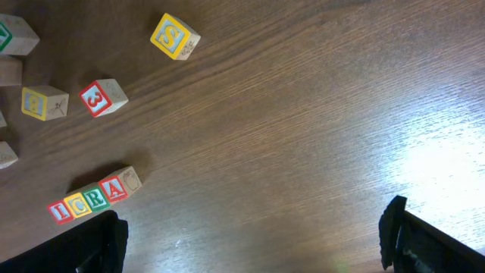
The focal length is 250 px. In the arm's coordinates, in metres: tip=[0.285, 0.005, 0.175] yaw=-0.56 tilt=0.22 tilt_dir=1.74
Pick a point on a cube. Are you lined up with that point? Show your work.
Cube: at (103, 97)
Spot straight below the gripper: (265, 124)
Gap right in the image ≈ -0.170 m
Gap up in the image ≈ 0.029 m
Image right, in the arm's axes = (cos(yaw), sin(yaw)) = (cos(-0.56), sin(-0.56)) = (0.847, -0.531)
Image up, in the arm's axes = (-sin(yaw), cos(yaw)) = (0.531, 0.847)
Move = gap right × image right + gap up × image up = -0.170 × (0.847, -0.531) + 0.029 × (0.531, 0.847) = (-0.129, 0.115) m
New position = tip + move = (0.285, 0.005) + (-0.129, 0.115) = (0.156, 0.120) m
Distance to move = √((-0.129)² + 0.115²) = 0.173 m
Lined up (within 0.02 m)? 0.173 ≥ 0.02, so no
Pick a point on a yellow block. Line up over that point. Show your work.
Yellow block: at (76, 203)
Spot straight below the gripper: (265, 124)
Gap right in the image ≈ -0.229 m
Gap up in the image ≈ -0.105 m
Image right, in the arm's axes = (cos(yaw), sin(yaw)) = (cos(-0.56), sin(-0.56)) = (0.847, -0.531)
Image up, in the arm's axes = (-sin(yaw), cos(yaw)) = (0.531, 0.847)
Move = gap right × image right + gap up × image up = -0.229 × (0.847, -0.531) + (-0.105) × (0.531, 0.847) = (-0.250, 0.033) m
New position = tip + move = (0.285, 0.005) + (-0.250, 0.033) = (0.035, 0.038) m
Distance to move = √((-0.250)² + 0.033²) = 0.252 m
Lined up before moving (within 0.02 m)? 0.252 ≥ 0.02, so no
